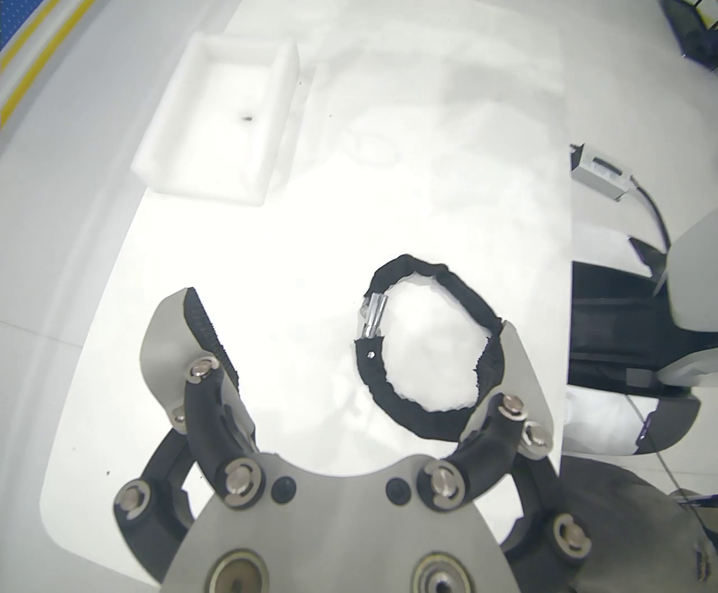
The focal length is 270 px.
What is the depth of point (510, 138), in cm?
39.6
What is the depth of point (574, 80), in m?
1.29
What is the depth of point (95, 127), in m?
1.11
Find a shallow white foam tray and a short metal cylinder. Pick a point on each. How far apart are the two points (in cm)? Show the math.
Shallow white foam tray: at (215, 119), depth ≈ 37.2 cm
Short metal cylinder: at (375, 318), depth ≈ 29.5 cm
Gap in the image plane ≈ 35.5 cm
Depth gap = 37.2 − 29.5 = 7.7 cm
Total distance = √(gap in the image plane² + depth gap²) = √(35.5² + 7.7²) = 36.3 cm
